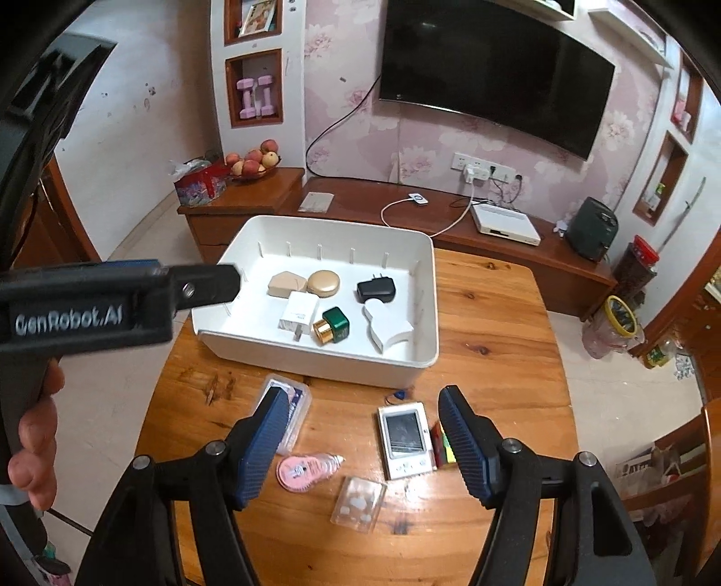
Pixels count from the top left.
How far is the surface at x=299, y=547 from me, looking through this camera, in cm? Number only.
22.6
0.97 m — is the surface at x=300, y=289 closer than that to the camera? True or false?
True.
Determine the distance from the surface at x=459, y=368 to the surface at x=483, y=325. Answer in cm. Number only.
9.9
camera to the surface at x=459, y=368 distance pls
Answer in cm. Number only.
38.0
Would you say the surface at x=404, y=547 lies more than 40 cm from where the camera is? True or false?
False.
